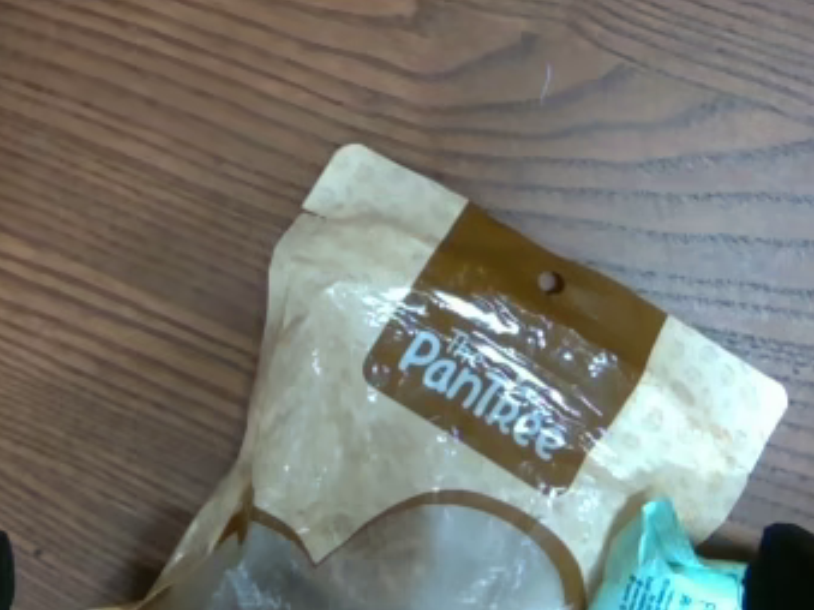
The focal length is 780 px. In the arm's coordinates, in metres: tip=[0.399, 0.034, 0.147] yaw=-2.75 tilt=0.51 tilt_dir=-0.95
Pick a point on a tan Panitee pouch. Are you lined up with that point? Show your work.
Tan Panitee pouch: pixel (488, 402)
Where the gripper would land: (425, 420)
Error right in the image ≈ 0.018 m
Error up in the image ≈ 0.005 m
Image right, in the arm's axes = (cos(yaw), sin(yaw)) = (cos(-2.75), sin(-2.75)) = (-0.924, -0.382)
Image up, in the arm's axes = (-sin(yaw), cos(yaw)) = (0.382, -0.924)
Move = error right × image right + error up × image up = 0.018 × (-0.924, -0.382) + 0.005 × (0.382, -0.924) = (-0.015, -0.011) m
Goal = tip + move = (0.399, 0.034) + (-0.015, -0.011) = (0.384, 0.023) m
Distance to move = √((-0.015)² + (-0.011)²) = 0.019 m
Lined up (within 0.02 m)? 0.019 < 0.02, so yes
